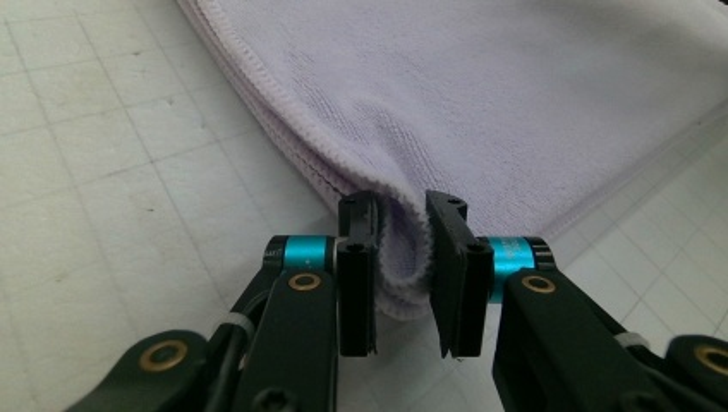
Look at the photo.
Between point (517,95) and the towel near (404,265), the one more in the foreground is the towel near (404,265).
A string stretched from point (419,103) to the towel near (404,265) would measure 0.084 m.
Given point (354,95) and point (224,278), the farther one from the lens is point (354,95).
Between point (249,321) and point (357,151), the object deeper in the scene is point (357,151).
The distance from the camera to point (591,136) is 0.181 m.
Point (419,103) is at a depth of 0.155 m.
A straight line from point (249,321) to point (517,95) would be 0.166 m long.
